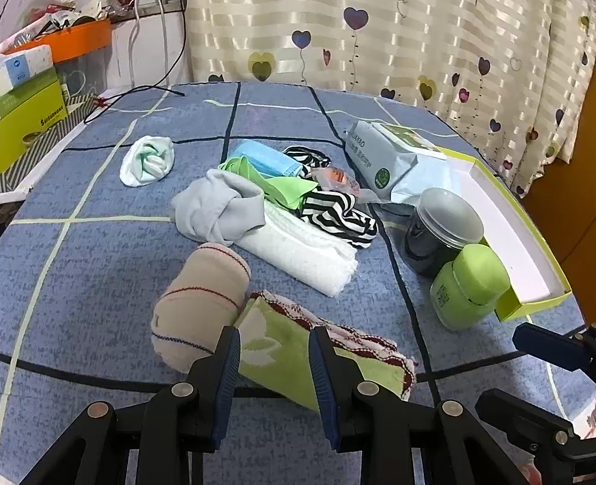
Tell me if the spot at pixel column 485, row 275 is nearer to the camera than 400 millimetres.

yes

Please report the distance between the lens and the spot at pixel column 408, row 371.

roughly 145 millimetres

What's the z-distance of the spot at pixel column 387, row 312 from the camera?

roughly 218 millimetres

